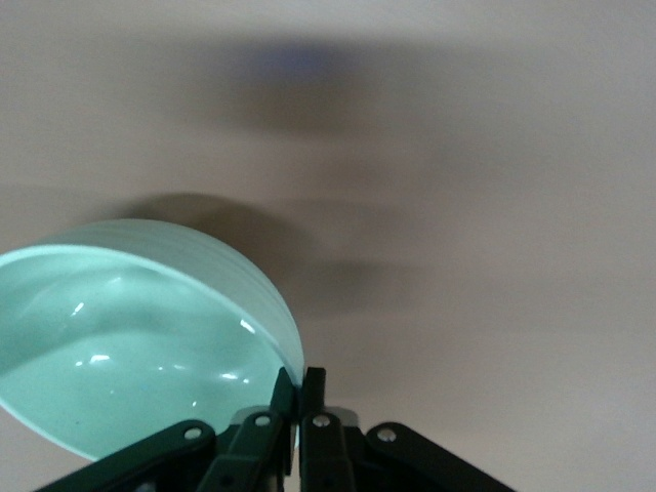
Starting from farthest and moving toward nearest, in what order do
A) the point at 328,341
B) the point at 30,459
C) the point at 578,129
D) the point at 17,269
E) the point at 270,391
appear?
the point at 30,459
the point at 328,341
the point at 270,391
the point at 578,129
the point at 17,269

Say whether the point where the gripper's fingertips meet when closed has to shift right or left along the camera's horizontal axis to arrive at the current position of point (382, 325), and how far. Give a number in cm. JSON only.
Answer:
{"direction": "right", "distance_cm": 3.9}

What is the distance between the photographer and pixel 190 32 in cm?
14.9

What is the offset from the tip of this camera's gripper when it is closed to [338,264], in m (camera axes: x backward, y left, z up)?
(-0.034, -0.015, 0.051)

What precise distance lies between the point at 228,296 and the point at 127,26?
4.33 inches

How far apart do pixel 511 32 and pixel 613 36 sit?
0.129 ft

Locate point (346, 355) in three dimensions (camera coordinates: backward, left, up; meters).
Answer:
(-0.227, -0.009, -0.062)

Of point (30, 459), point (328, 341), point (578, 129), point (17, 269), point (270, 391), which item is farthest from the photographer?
point (30, 459)

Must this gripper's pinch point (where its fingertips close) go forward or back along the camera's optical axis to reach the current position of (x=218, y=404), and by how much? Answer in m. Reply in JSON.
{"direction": "forward", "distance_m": 0.028}

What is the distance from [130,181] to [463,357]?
198 mm

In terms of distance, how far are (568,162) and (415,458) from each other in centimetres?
14.5

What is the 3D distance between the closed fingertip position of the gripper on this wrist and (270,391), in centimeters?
3.5

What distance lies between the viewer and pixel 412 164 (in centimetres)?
17.4

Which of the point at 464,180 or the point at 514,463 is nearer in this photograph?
the point at 464,180

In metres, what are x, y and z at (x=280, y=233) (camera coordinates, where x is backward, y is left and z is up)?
(-0.189, 0.024, 0.007)

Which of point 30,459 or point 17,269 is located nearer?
point 17,269

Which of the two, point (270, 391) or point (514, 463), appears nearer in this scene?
point (270, 391)

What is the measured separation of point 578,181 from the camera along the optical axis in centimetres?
17.9

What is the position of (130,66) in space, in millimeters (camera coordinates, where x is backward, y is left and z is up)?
(-154, 78, 71)

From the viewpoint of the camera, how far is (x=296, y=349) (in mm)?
151

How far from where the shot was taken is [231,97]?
0.526 ft

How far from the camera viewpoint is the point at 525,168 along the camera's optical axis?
17.6 centimetres

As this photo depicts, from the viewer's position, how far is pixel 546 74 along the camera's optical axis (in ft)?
0.516

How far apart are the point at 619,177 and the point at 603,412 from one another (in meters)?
0.164

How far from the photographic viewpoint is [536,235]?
192mm

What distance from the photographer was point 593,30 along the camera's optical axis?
150 millimetres

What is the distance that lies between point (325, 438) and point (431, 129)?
0.126m
